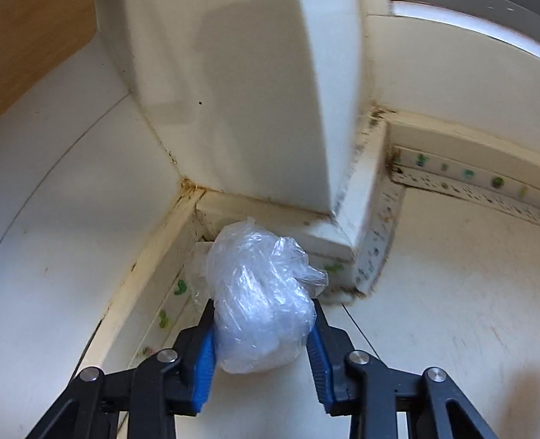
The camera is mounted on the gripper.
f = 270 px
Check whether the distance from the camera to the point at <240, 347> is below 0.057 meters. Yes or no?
No.
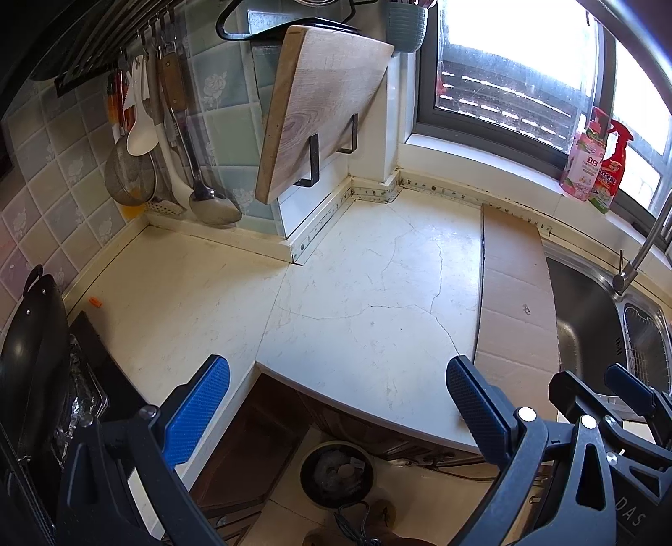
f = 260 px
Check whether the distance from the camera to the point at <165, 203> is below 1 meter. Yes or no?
Yes.
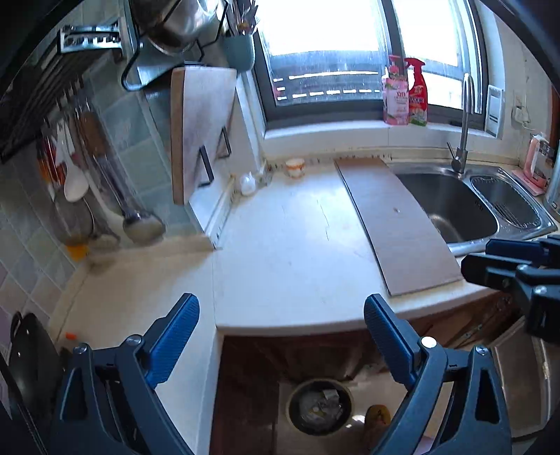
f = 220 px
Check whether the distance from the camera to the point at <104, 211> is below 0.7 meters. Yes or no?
Yes.
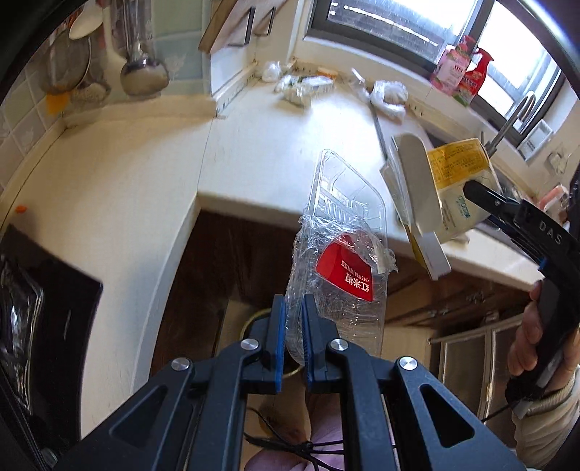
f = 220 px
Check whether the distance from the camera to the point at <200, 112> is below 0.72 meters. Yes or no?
Yes.
